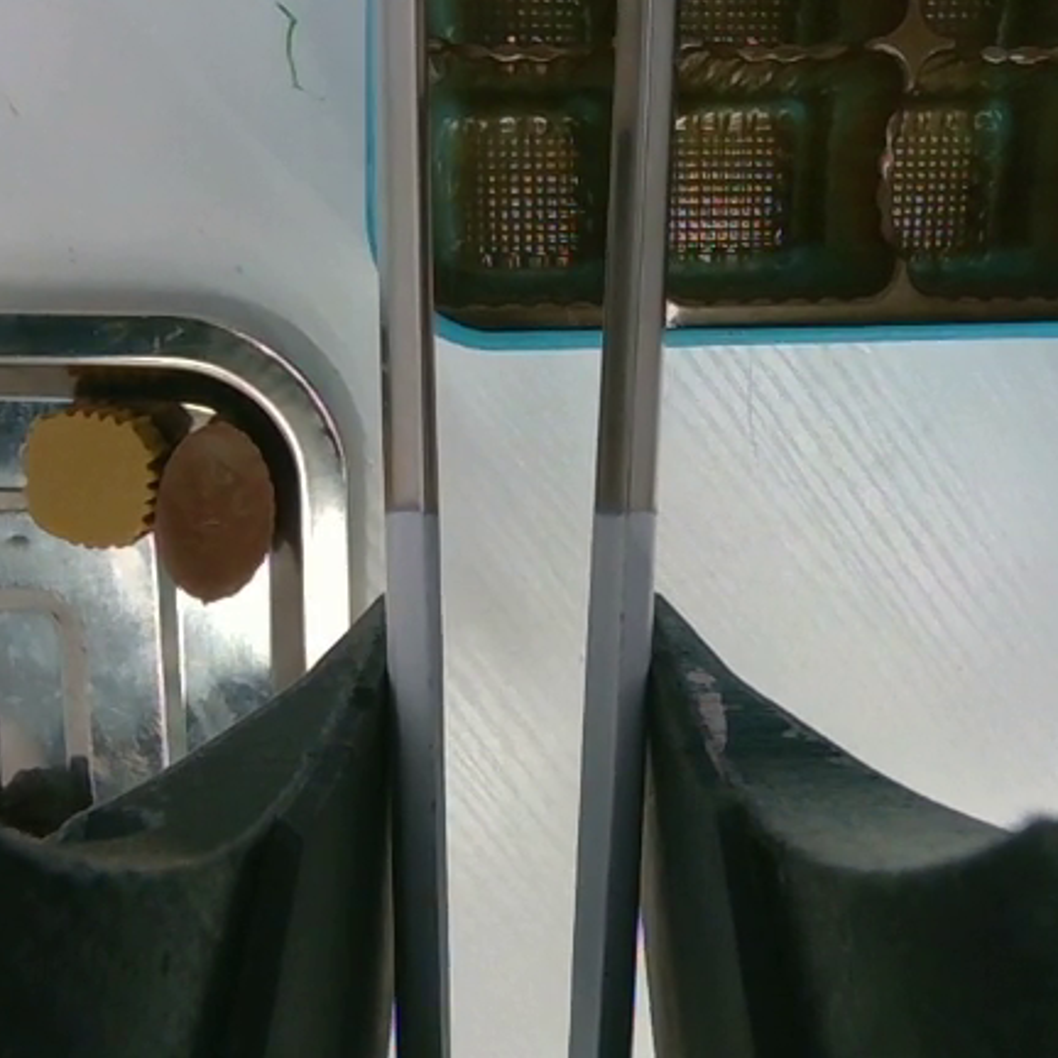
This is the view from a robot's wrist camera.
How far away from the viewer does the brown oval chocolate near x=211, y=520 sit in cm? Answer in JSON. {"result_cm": 22.0}
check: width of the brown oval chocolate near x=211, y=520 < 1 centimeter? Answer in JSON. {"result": false}
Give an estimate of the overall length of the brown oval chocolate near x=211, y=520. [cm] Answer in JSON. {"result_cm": 3.7}
